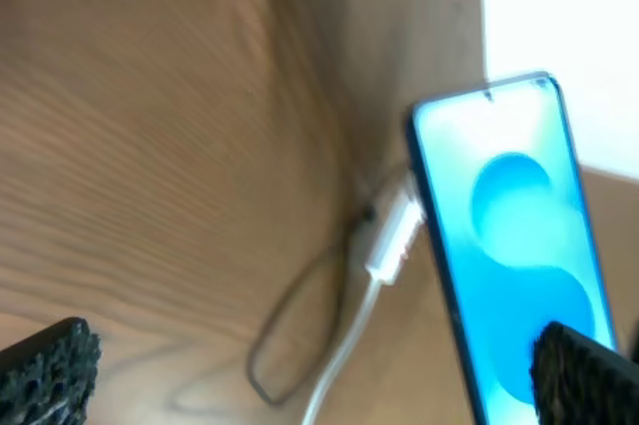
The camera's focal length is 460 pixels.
(1) Move the end effector until it points at the phone located at <488, 134> — how far in each direction, sideways and vertical? Reply in plain English.
Solution: Move the gripper 6.4 centimetres to the right and 1.4 centimetres up.
(2) If the end effector travels 12 centimetres straight along where it's pointed, does it stop short of the phone located at <488, 134>? (Y/N)
Solution: N.
